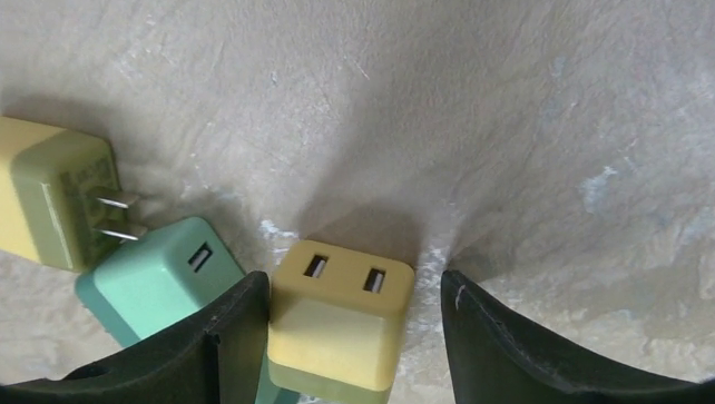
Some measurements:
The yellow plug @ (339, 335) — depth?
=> 135 millimeters
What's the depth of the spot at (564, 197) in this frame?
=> 127 millimeters
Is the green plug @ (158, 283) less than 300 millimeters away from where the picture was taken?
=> yes
